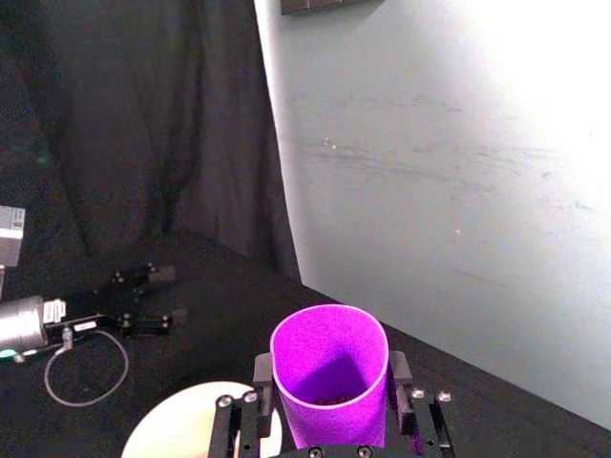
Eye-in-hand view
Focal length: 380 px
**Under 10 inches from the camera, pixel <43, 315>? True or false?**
false

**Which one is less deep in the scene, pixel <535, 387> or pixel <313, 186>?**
pixel <535, 387>

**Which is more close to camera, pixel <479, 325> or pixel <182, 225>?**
pixel <479, 325>

